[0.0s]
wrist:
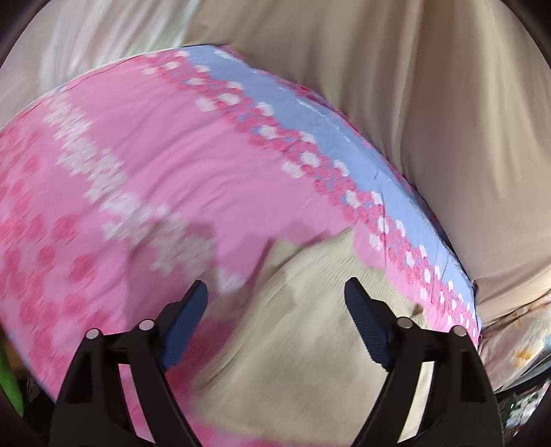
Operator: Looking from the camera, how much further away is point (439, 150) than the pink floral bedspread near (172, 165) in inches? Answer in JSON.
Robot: {"estimate_in": 6.8}
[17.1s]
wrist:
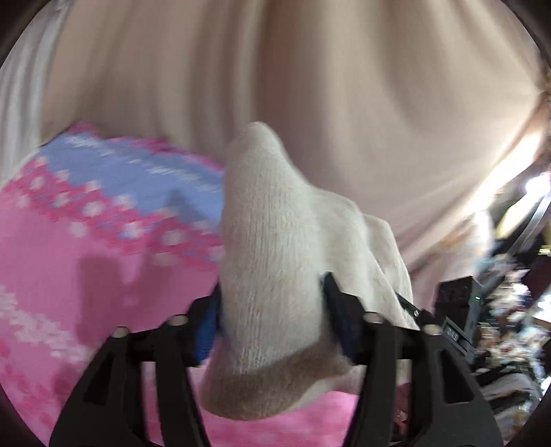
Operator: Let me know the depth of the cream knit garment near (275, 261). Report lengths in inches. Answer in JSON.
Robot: {"estimate_in": 4.3}
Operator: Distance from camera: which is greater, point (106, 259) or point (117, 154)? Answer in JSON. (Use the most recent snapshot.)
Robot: {"estimate": "point (117, 154)"}
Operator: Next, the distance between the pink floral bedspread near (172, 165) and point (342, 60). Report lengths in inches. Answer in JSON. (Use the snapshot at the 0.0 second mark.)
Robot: {"estimate_in": 20.0}
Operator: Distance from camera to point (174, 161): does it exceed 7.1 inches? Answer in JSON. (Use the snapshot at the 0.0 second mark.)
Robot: {"estimate": true}
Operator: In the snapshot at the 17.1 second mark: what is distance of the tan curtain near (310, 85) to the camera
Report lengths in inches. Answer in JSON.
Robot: {"estimate_in": 16.0}
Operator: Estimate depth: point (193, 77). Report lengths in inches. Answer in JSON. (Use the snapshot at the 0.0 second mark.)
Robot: {"estimate_in": 13.5}
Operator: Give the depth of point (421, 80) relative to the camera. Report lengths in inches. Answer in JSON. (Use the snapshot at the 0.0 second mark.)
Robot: {"estimate_in": 13.2}
